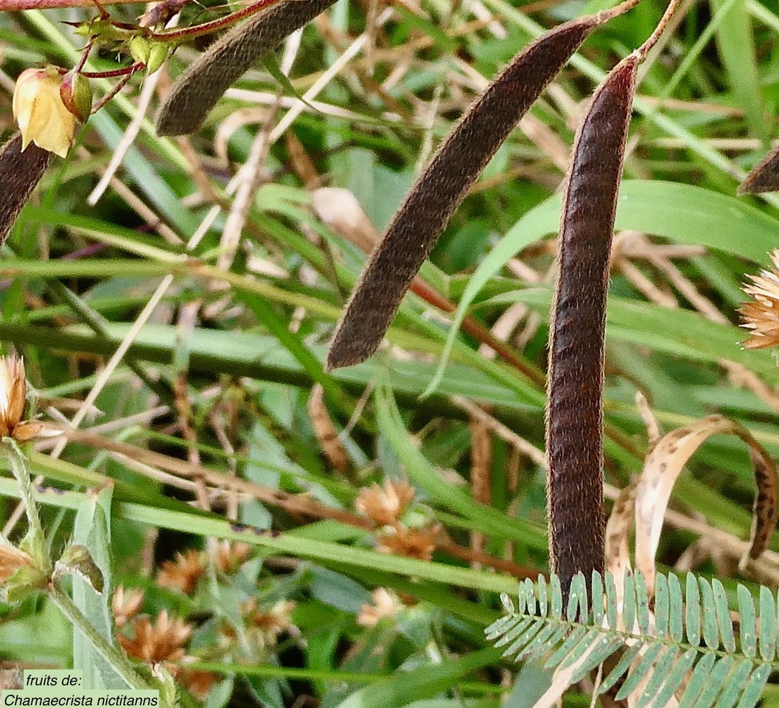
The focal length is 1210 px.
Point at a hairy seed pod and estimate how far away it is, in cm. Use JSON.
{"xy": [585, 331], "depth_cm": 8.8}
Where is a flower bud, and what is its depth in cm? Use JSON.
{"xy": [43, 111], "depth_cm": 9.5}
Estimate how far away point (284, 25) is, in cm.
10.3
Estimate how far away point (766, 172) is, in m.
0.101
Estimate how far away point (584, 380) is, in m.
0.088
